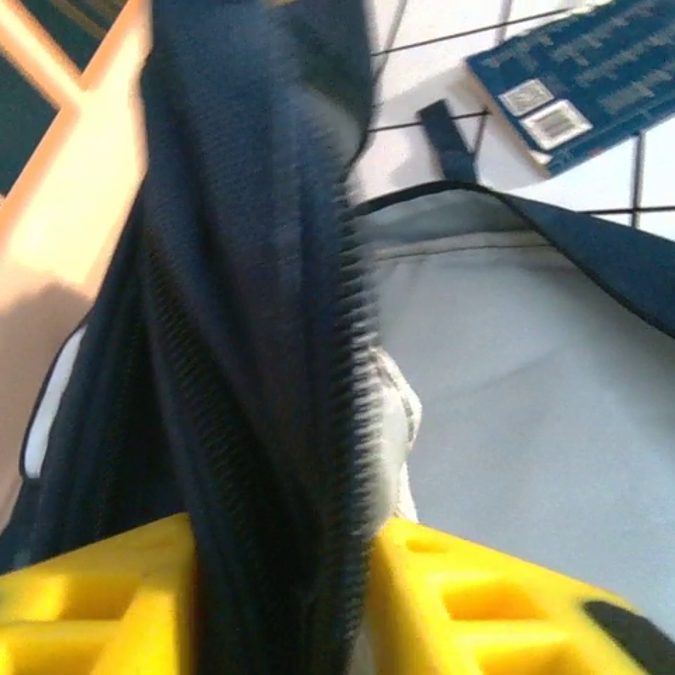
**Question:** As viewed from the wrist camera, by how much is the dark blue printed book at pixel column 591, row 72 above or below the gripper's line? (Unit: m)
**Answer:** 0.069 metres up.

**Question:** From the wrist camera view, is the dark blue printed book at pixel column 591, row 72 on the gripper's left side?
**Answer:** No.

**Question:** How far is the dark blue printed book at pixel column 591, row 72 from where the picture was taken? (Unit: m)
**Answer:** 0.371 metres.

